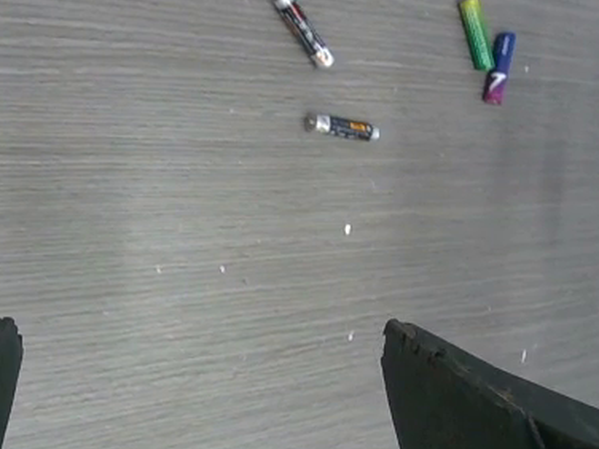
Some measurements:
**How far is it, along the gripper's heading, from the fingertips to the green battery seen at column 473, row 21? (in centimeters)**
25.4 cm or so.

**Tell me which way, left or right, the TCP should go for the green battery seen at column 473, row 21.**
I'd say right.

